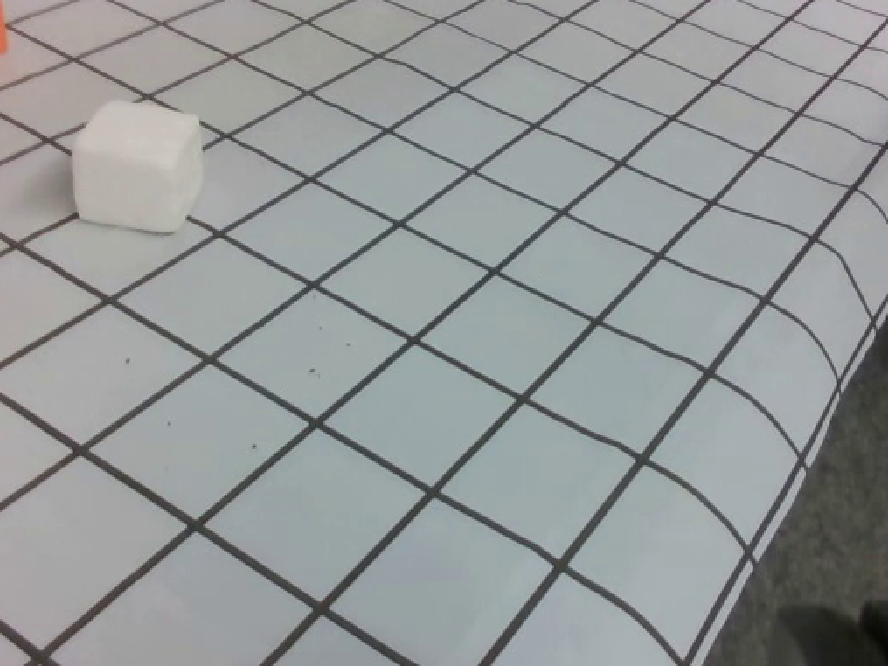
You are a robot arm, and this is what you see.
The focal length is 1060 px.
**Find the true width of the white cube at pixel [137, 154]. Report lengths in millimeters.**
45 millimeters

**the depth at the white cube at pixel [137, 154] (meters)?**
0.346 meters

